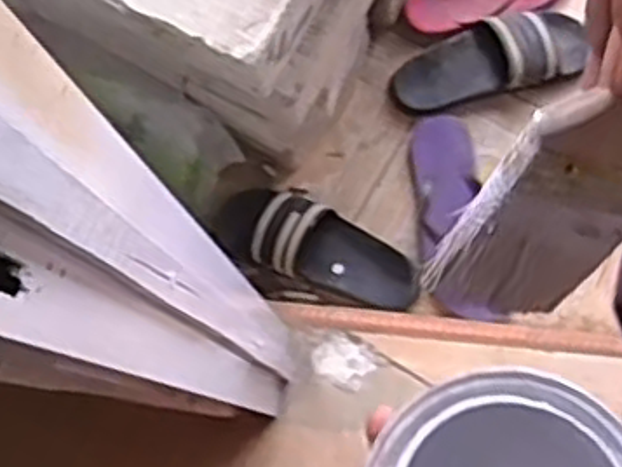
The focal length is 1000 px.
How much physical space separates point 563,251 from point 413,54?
107.1 centimetres

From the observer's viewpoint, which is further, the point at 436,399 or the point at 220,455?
the point at 220,455

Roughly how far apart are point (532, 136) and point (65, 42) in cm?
99.1

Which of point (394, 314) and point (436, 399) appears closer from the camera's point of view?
point (436, 399)

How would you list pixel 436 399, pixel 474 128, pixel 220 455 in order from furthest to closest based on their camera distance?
1. pixel 474 128
2. pixel 220 455
3. pixel 436 399

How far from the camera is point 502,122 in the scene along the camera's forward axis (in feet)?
4.24

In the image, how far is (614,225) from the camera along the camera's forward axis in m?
0.28

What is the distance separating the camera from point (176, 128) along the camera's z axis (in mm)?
1195

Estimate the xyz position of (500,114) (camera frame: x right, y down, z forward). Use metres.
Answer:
(0.249, -0.157, 1.295)

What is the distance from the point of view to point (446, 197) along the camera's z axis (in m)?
1.30

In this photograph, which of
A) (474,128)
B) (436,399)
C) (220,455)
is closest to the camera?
(436,399)

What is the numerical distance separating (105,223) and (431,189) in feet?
3.00

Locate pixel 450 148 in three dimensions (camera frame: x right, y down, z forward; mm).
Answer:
(184, -113, 1308)

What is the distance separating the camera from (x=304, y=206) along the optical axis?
4.147ft

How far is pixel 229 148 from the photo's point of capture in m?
1.16

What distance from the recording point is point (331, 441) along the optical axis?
3.856 ft

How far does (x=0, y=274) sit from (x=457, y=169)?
1.00 metres

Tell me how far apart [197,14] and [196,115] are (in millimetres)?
239

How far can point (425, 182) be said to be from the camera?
130.6cm

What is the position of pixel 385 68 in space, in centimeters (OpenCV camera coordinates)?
(10.1, -22.2, 132.6)

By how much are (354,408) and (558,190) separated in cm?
93.5

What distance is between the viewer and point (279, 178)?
51.93 inches

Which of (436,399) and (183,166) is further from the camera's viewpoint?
(183,166)
